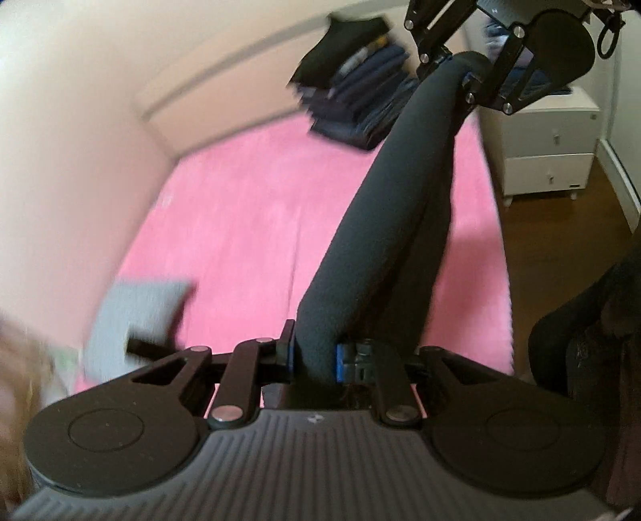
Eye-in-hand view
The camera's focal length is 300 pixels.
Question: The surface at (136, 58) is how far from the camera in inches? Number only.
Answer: 38.3

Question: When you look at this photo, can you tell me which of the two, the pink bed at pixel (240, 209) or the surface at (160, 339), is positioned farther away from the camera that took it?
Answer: pink bed at pixel (240, 209)

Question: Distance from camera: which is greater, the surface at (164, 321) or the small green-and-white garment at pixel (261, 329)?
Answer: Not found.

